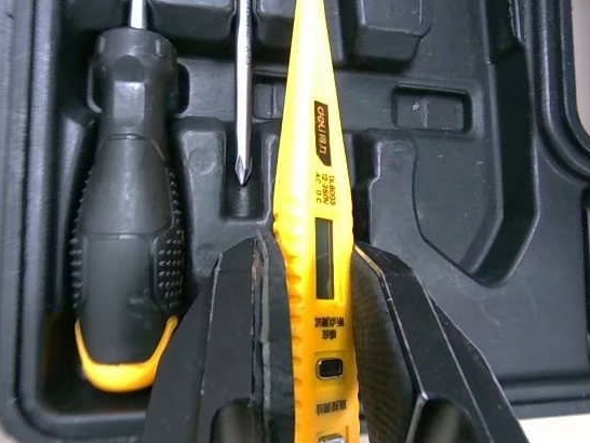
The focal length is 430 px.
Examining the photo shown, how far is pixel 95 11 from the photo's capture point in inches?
3.81

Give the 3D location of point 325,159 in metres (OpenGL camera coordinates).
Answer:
(0.007, 0.014, -0.098)

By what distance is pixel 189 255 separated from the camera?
9.8 centimetres

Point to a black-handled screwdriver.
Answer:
[126, 249]

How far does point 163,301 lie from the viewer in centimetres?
8.9

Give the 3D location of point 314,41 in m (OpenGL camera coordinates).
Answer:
(0.005, 0.044, -0.104)

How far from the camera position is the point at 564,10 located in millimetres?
121

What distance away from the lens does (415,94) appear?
126 millimetres

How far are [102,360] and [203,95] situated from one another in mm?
67

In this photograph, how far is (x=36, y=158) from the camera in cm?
8.8

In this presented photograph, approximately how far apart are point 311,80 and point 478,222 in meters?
0.064

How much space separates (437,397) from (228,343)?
3.0 cm

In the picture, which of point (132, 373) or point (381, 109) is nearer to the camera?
point (132, 373)

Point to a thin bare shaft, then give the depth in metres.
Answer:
(243, 84), 0.108 metres

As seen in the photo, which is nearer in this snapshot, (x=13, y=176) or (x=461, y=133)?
(x=13, y=176)

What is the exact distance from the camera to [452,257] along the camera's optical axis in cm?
12.1

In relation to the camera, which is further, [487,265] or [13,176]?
[487,265]

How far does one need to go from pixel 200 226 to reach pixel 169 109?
0.096ft

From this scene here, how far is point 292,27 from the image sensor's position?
109 millimetres

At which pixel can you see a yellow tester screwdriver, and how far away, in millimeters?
(318, 210), 94 millimeters
